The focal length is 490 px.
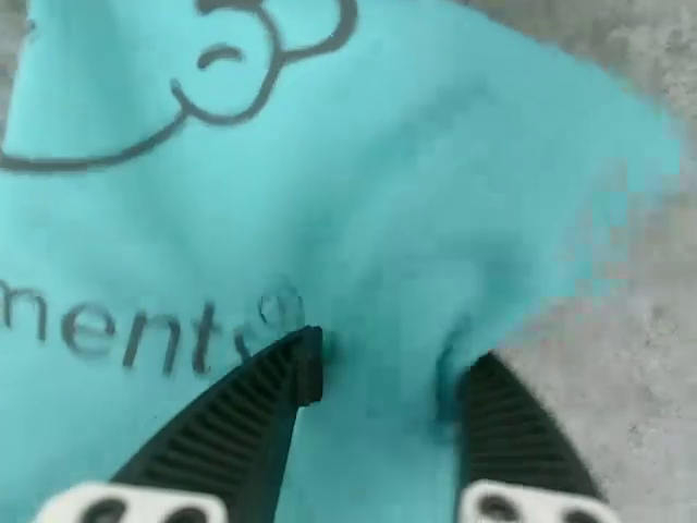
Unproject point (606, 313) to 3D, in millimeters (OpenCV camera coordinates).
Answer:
(84, 17, 168)

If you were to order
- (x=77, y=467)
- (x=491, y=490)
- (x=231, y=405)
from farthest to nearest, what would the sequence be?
(x=77, y=467), (x=231, y=405), (x=491, y=490)

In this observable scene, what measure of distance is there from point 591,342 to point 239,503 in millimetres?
135

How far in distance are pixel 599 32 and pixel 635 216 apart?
2.29 inches

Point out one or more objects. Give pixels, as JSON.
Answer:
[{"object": "teal shirt", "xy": [327, 163]}]

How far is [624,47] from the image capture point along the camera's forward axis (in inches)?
5.88

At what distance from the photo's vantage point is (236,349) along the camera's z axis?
0.14m

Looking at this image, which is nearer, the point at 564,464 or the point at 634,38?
the point at 564,464

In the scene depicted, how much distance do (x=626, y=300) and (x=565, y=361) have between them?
0.096ft

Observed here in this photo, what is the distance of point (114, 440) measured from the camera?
13.6 cm

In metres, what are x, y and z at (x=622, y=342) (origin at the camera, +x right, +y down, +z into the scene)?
(0.092, 0.028, 0.172)

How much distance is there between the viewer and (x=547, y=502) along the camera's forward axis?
0.07m

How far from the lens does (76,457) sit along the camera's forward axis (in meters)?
0.14

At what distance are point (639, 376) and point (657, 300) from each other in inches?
1.13

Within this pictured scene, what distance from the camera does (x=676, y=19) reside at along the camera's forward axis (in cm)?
15.2

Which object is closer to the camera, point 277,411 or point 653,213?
point 277,411

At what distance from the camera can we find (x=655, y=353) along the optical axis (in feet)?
0.58

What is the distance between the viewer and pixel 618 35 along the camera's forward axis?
5.83 inches
